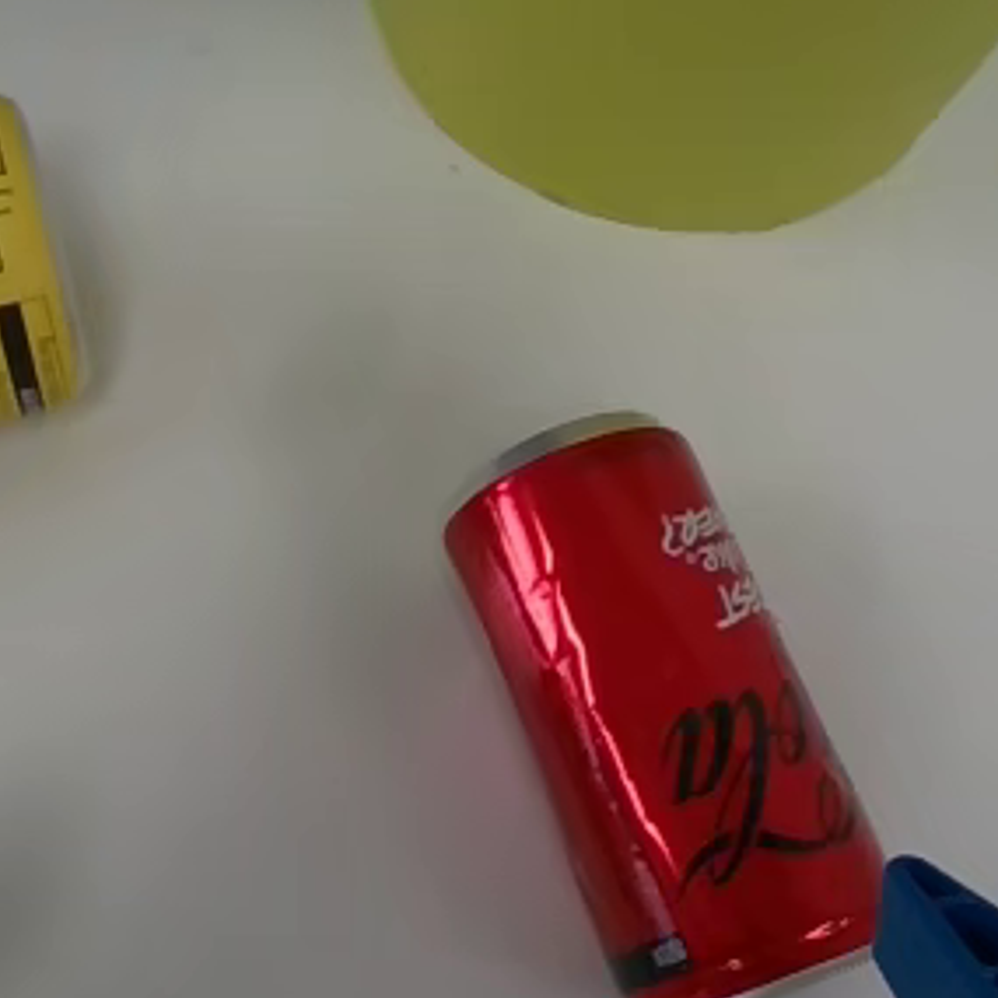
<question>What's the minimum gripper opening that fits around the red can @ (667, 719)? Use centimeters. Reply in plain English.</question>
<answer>The red can @ (667, 719) measures 4.9 centimeters across.</answer>
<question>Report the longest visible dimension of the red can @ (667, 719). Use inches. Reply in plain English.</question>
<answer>The maximum extent of the red can @ (667, 719) is roughly 4.0 inches.</answer>
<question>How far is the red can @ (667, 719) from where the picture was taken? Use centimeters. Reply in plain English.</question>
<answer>The camera sees the red can @ (667, 719) at a depth of 23.2 centimeters.</answer>
